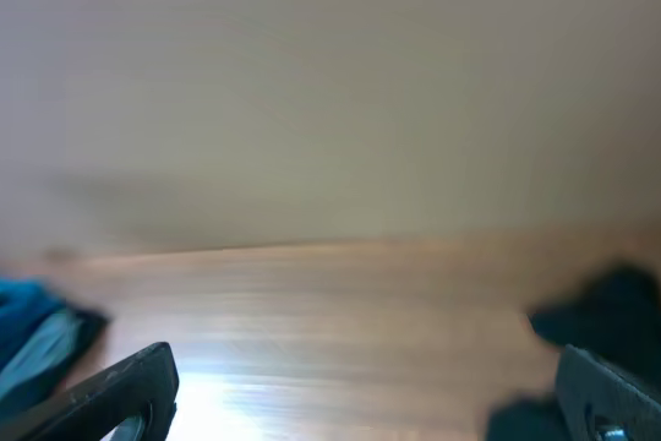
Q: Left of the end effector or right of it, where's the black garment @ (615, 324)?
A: Right
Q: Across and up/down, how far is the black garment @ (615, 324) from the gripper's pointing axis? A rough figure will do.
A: 26 centimetres right, 22 centimetres down
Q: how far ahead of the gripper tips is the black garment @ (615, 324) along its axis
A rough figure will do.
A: Approximately 28 centimetres
